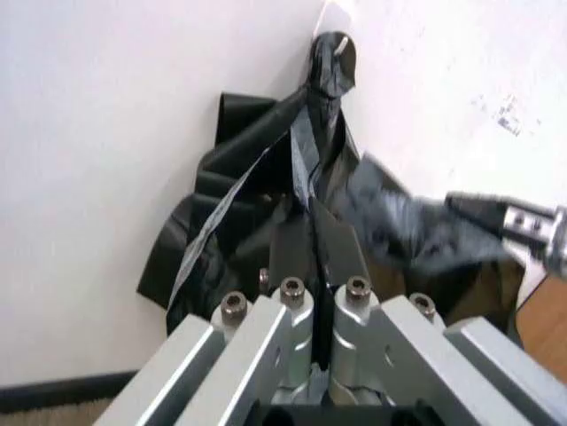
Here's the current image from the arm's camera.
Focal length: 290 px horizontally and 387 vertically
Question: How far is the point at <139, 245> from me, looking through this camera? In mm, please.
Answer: 393 millimeters

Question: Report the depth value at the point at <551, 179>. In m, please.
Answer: 0.791 meters

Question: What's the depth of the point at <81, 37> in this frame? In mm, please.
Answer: 277 millimeters

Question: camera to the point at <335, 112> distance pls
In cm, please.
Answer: 39.1 centimeters

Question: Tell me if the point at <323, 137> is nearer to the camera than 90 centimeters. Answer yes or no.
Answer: Yes

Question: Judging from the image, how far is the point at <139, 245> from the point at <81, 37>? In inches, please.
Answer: 7.8 inches

